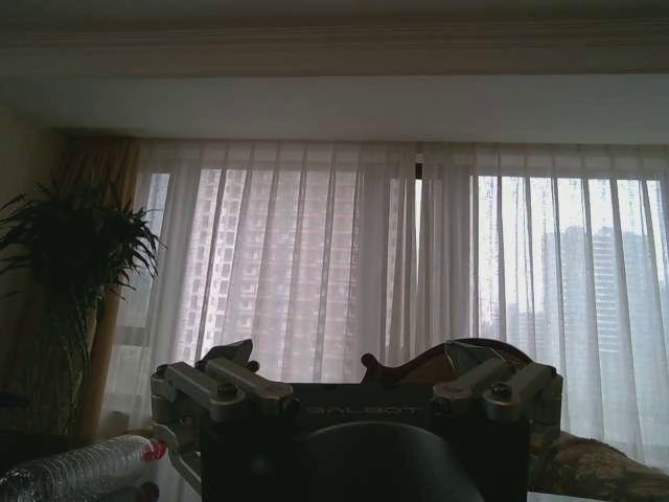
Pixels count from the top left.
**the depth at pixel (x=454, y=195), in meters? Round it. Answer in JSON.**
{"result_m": 2.7}

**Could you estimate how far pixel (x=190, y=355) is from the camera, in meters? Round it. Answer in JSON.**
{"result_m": 2.5}

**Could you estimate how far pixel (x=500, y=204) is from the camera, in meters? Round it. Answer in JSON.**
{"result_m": 2.6}

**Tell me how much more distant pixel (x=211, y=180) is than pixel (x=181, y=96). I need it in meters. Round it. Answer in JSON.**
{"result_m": 0.6}

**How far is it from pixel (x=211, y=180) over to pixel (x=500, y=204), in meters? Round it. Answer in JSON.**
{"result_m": 1.9}

